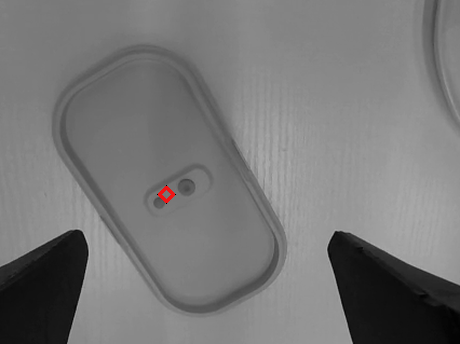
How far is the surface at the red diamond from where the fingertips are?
About 13.8 cm.

